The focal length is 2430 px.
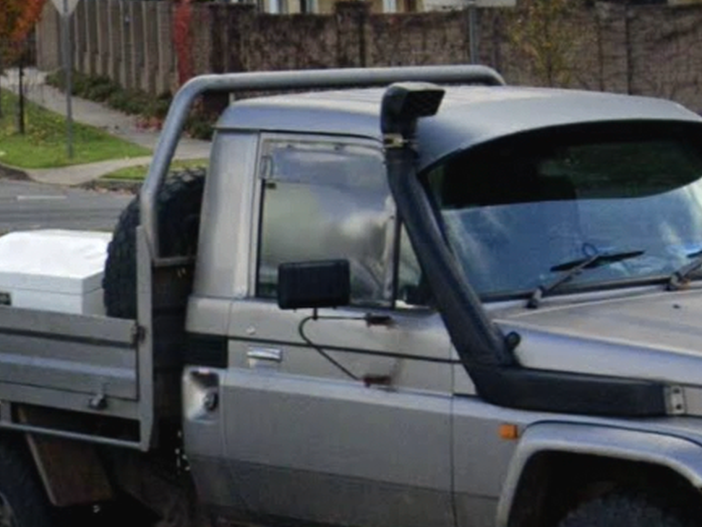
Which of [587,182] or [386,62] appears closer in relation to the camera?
[587,182]

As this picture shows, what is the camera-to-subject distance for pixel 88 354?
28.5 ft

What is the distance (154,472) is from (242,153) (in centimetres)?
124

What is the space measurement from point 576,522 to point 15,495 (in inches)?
107

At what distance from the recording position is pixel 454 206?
25.8 feet

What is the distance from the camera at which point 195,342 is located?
28.0 feet

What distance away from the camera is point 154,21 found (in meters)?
46.3

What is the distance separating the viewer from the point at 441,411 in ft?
25.0

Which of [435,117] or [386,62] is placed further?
[386,62]

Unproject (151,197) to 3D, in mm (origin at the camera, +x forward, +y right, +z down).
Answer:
(8597, -698, -233)

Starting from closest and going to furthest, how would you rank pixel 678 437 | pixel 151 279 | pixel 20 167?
pixel 678 437
pixel 151 279
pixel 20 167

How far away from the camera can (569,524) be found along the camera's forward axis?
7.21 metres

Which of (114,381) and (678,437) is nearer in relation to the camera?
(678,437)

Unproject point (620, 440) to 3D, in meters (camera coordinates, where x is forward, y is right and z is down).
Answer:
(6.99, 0.78, 0.51)

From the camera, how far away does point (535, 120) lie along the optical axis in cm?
793

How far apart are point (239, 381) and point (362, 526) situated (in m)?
0.70

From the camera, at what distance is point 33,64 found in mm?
71300

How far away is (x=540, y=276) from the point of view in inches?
306

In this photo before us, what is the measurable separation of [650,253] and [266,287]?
1.34 meters

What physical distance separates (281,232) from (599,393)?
168 cm

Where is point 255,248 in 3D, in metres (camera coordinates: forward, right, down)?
(8.43, -0.33, -0.05)

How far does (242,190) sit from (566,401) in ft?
5.90

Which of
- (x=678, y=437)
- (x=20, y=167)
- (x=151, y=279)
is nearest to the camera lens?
(x=678, y=437)
